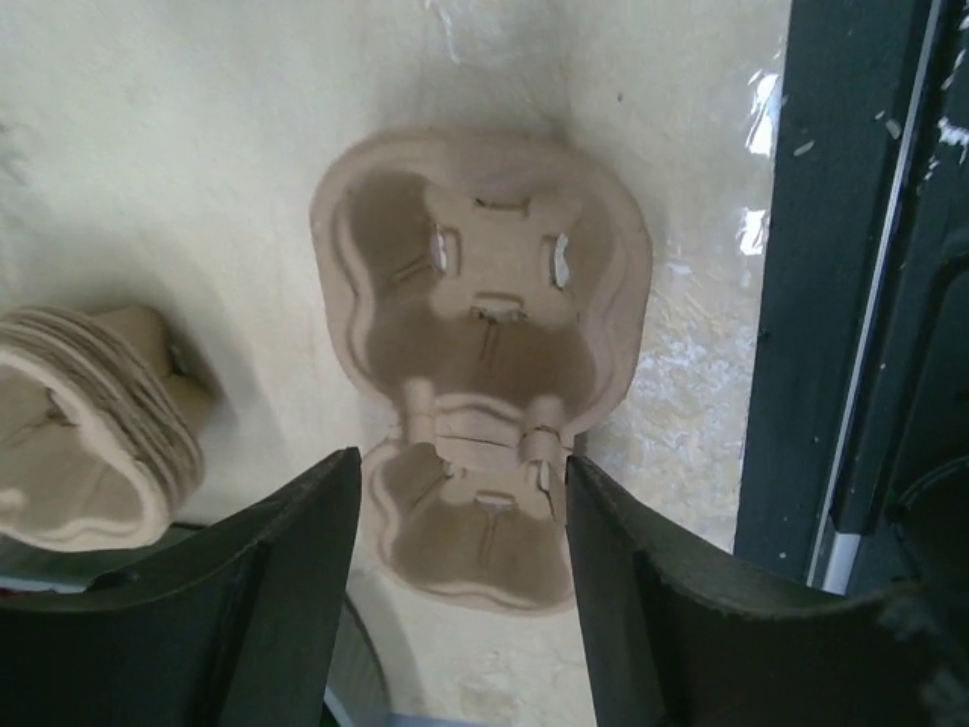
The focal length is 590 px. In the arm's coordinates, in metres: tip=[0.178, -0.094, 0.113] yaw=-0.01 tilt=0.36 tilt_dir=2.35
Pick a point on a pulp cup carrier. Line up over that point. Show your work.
Pulp cup carrier: at (482, 347)
Where the gripper would land: (537, 293)
Gap right in the picture ≈ -0.018 m
Gap up in the picture ≈ -0.018 m
Picture right, in the arm's axes = (cos(yaw), sin(yaw)) = (cos(-0.01), sin(-0.01)) = (1.000, -0.010)
Picture up, in the arm's axes = (-sin(yaw), cos(yaw)) = (0.010, 1.000)
Move = gap right × picture right + gap up × picture up = -0.018 × (1.000, -0.010) + (-0.018) × (0.010, 1.000) = (-0.018, -0.018) m
Target = tip + move = (0.178, -0.094) + (-0.018, -0.018) = (0.160, -0.112) m
Distance to move = √((-0.018)² + (-0.018)²) = 0.025 m
Lined up before the move (within 0.02 m)? 0.025 ≥ 0.02, so no
